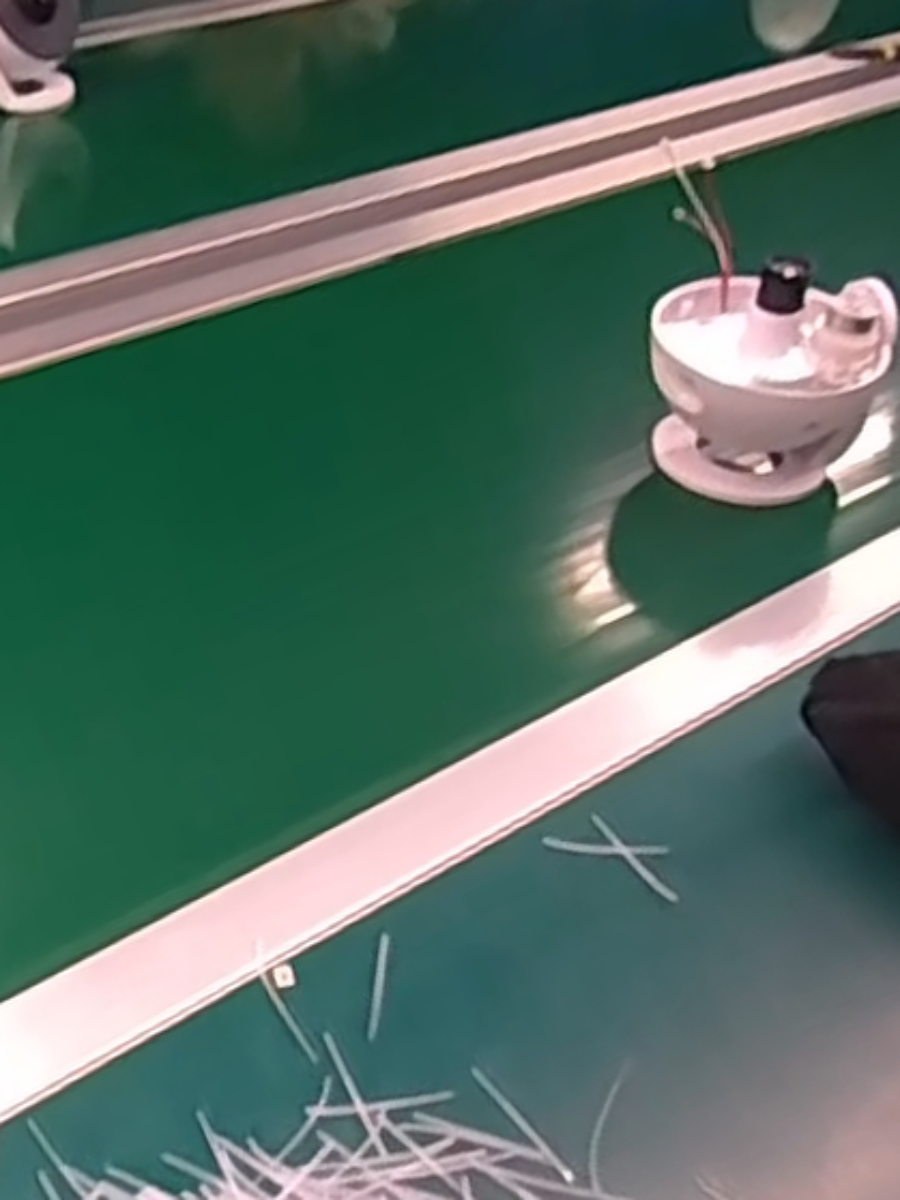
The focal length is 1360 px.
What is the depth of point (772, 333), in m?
0.659
